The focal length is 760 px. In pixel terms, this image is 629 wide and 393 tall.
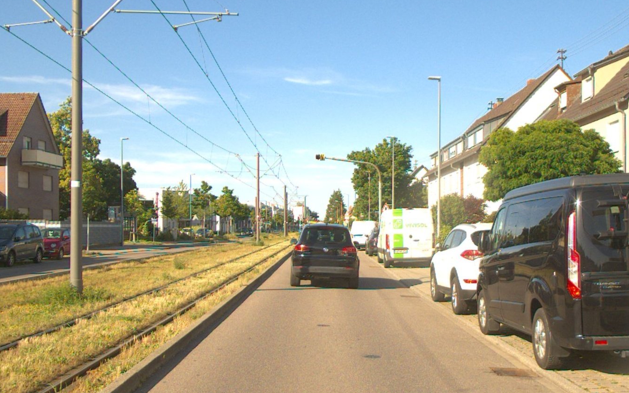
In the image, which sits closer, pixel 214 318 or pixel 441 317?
pixel 214 318

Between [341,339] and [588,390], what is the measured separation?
4.08 meters

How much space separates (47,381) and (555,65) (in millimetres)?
53611

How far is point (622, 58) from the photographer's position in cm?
3513

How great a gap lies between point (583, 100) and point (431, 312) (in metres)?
25.7

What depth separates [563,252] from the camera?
7.90 meters

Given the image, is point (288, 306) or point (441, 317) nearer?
point (441, 317)

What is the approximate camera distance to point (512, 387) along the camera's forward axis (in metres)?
7.47

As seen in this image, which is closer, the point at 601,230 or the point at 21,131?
the point at 601,230

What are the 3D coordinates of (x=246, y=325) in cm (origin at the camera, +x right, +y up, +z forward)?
(-107, -194, 1184)

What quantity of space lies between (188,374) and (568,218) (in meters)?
4.32

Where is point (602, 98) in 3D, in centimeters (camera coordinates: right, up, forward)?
(1235, 400, 3225)

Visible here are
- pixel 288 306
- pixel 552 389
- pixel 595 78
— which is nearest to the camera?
pixel 552 389

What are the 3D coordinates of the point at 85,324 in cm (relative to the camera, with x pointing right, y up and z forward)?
(-359, -192, 1191)

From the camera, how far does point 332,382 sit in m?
7.70

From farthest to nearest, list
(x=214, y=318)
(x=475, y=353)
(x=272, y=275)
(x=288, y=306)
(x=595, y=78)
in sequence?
(x=595, y=78) → (x=272, y=275) → (x=288, y=306) → (x=214, y=318) → (x=475, y=353)

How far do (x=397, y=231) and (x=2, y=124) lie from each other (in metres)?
41.7

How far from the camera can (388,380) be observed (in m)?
7.78

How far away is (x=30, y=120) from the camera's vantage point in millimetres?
61608

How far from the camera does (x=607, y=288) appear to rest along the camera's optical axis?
7.58 meters

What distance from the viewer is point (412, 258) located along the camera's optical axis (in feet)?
96.4

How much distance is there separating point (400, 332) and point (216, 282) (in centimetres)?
1019

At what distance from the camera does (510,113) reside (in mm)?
55774
